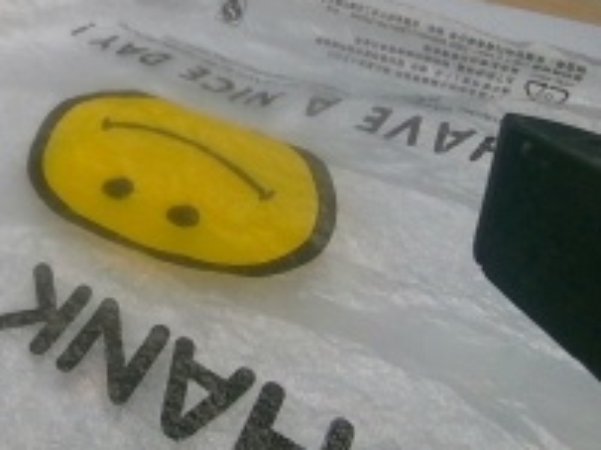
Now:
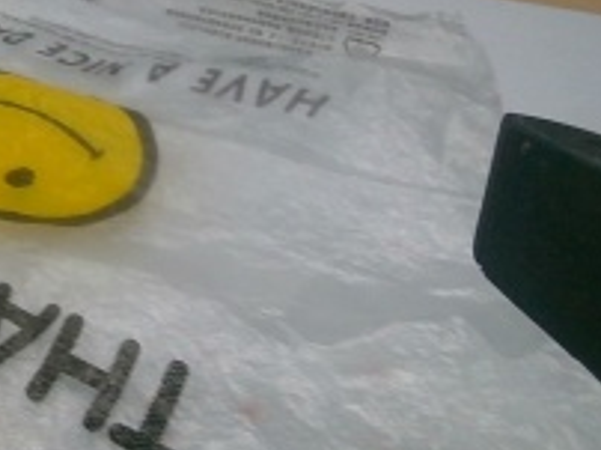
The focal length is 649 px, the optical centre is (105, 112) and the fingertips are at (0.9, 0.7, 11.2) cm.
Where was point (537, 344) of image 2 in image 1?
out of view
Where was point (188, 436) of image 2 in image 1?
out of view
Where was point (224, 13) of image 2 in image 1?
[384, 45]
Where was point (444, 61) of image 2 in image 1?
out of view
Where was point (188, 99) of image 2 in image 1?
[354, 139]
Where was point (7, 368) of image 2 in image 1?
[201, 439]
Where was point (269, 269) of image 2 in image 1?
[486, 347]
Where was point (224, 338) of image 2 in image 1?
[459, 430]
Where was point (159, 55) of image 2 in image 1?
[312, 86]
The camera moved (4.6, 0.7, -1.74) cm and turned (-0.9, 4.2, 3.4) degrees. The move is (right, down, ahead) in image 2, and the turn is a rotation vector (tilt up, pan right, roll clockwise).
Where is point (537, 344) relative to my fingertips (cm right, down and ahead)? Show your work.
Same point in image 1: out of view, so can't triangulate
Depth ≈ 17.9 cm
Right of the camera = (x − centre x) × depth ÷ focal length = (537 − 105) × 17.9 ÷ 649 = 11.9 cm
Down from the camera = (y − centre y) × depth ÷ focal length = (344 − 112) × 17.9 ÷ 649 = 6.4 cm
From the fingertips = (right, down, depth) − fingertips = (11.9, 6.4, 17.9) − (0.9, 0.7, 11.2) = (11.0, 5.7, 6.7) cm
Is that point where the fingertips would close? no
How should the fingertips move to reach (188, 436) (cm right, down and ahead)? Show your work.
Same point in image 1: out of view, so can't triangulate
Depth ≈ 17.0 cm
Right of the camera = (x − centre x) × depth ÷ focal length = (188 − 105) × 17.0 ÷ 649 = 2.2 cm
Down from the camera = (y − centre y) × depth ÷ focal length = (436 − 112) × 17.0 ÷ 649 = 8.5 cm
From the fingertips = (right, down, depth) − fingertips = (2.2, 8.5, 17.0) − (0.9, 0.7, 11.2) = (1.3, 7.8, 5.8) cm
Is that point where the fingertips would close? no
